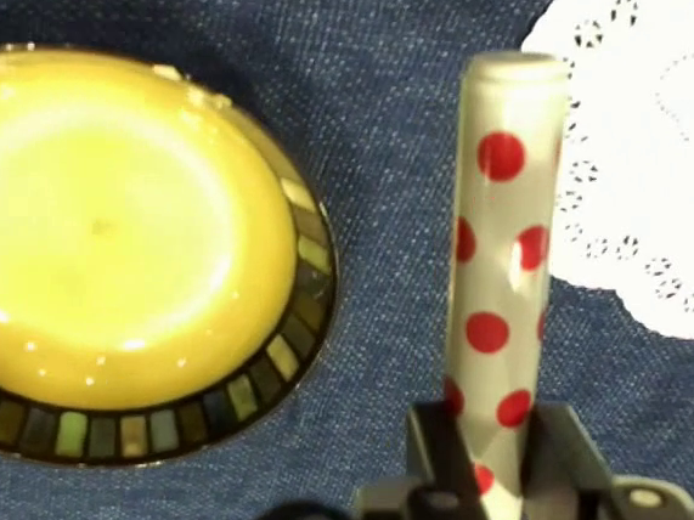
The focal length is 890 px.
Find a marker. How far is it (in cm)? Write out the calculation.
Location: (502, 230)
Endpoints: (448, 302), (545, 310)
Apparent span = √((545 − 448)² + (310 − 302)²) = 97 px
Physical span ≈ 1.7 cm
Distance = focal length × physical span / apparent span = 890 × 1.7 / 97 = 15.6 cm
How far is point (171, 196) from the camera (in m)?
0.369
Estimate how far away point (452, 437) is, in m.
0.151
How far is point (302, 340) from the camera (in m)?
0.380
